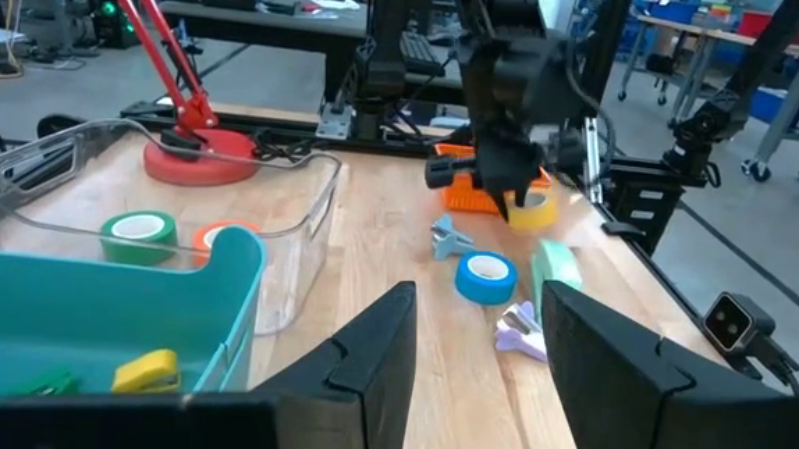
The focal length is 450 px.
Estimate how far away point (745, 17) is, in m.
3.577
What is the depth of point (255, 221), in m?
0.523
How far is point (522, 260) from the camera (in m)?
0.537
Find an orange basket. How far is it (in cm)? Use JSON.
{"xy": [469, 203], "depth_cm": 61.8}
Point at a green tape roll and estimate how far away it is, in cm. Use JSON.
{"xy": [139, 225], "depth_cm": 43.6}
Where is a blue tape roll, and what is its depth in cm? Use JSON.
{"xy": [485, 273], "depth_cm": 46.0}
